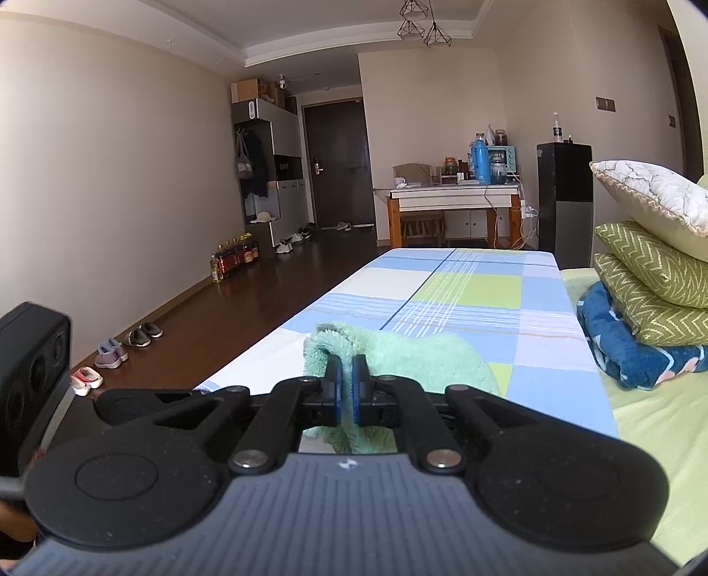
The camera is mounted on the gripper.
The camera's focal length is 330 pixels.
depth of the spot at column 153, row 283 2286 mm.
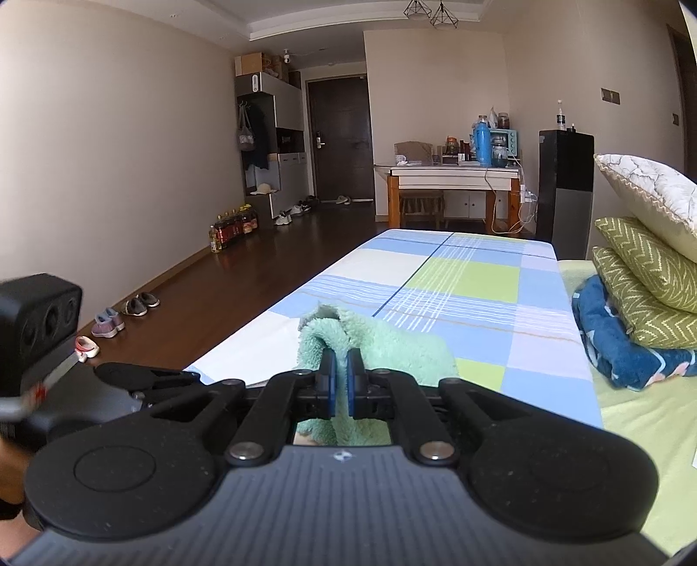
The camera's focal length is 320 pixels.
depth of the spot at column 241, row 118 3409 mm.
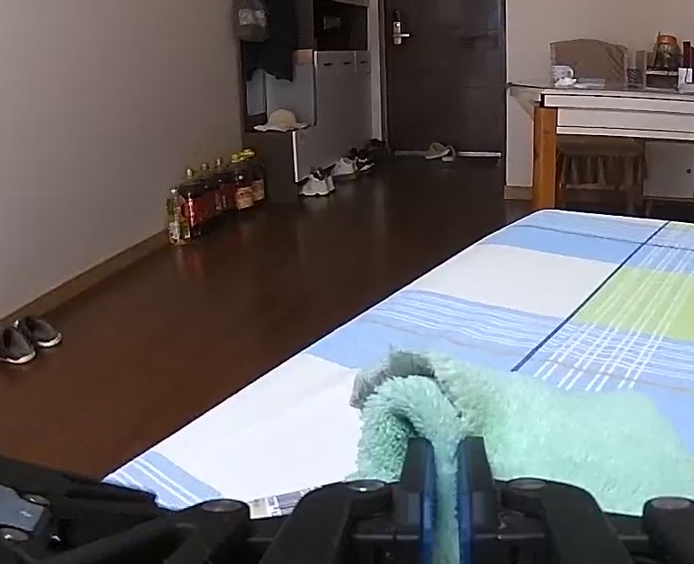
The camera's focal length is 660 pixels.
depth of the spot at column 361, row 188 4119 mm.
